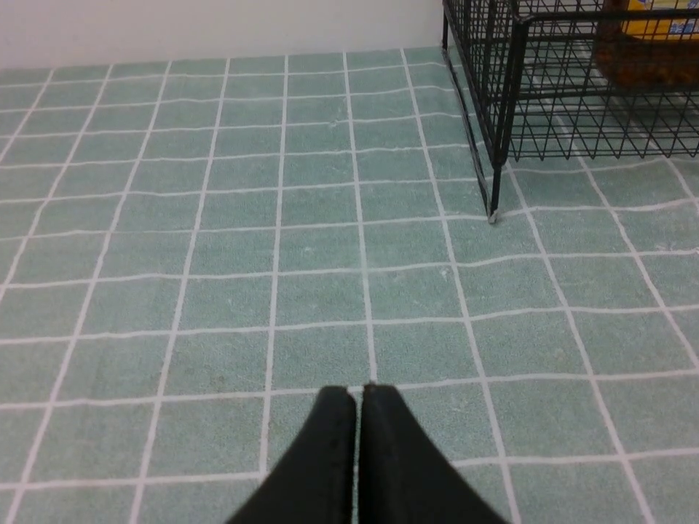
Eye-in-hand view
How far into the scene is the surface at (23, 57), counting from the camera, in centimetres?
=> Around 55.1 centimetres.
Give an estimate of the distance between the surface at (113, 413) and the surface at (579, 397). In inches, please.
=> Approximately 7.8 inches.
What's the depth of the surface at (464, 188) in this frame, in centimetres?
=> Around 40.5 centimetres.
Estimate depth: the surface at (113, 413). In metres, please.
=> 0.279 metres, roughly.
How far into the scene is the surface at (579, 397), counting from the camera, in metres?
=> It's 0.282 metres away.
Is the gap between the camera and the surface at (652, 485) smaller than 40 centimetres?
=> yes
